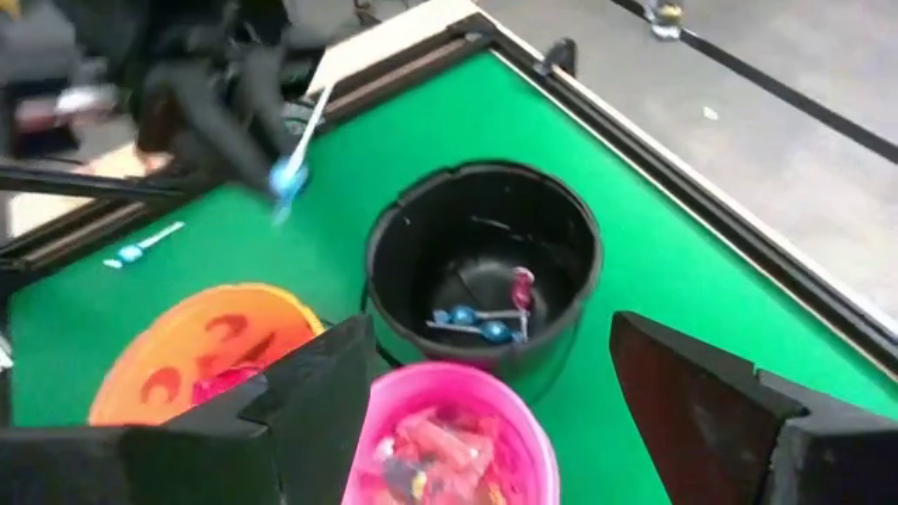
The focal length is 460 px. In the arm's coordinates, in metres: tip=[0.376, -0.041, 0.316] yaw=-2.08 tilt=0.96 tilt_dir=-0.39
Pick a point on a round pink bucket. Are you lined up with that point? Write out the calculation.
Round pink bucket: pixel (428, 385)
Spot straight below the gripper: (530, 477)
Offset right in the picture ~ -0.067 m
Offset up in the picture ~ 0.061 m
Picture right, in the arm's axes = (cos(yaw), sin(yaw)) = (cos(-2.08), sin(-2.08)) = (-0.487, -0.873)
Picture up, in the arm's axes = (-sin(yaw), cos(yaw)) = (0.873, -0.487)
Move = offset right * picture right + offset up * picture up = -0.067 * (-0.487, -0.873) + 0.061 * (0.873, -0.487) = (0.086, 0.029) m
New position = tip + move = (0.376, -0.041) + (0.086, 0.029) = (0.462, -0.012) m
Distance to move = sqrt(0.086**2 + 0.029**2) = 0.091 m
Lined up (within 0.02 m)? 0.091 >= 0.02, so no
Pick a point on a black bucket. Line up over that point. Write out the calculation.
Black bucket: pixel (487, 218)
Spot straight below the gripper: (530, 477)
Offset right in the picture ~ -0.022 m
Offset up in the picture ~ 0.230 m
Picture right, in the arm's axes = (cos(yaw), sin(yaw)) = (cos(-2.08), sin(-2.08)) = (-0.487, -0.873)
Picture up, in the arm's axes = (-sin(yaw), cos(yaw)) = (0.873, -0.487)
Move = offset right * picture right + offset up * picture up = -0.022 * (-0.487, -0.873) + 0.230 * (0.873, -0.487) = (0.212, -0.093) m
New position = tip + move = (0.376, -0.041) + (0.212, -0.093) = (0.588, -0.134) m
Distance to move = sqrt(0.212**2 + (-0.093)**2) = 0.232 m
Lined up before moving (within 0.02 m)? 0.232 >= 0.02, so no
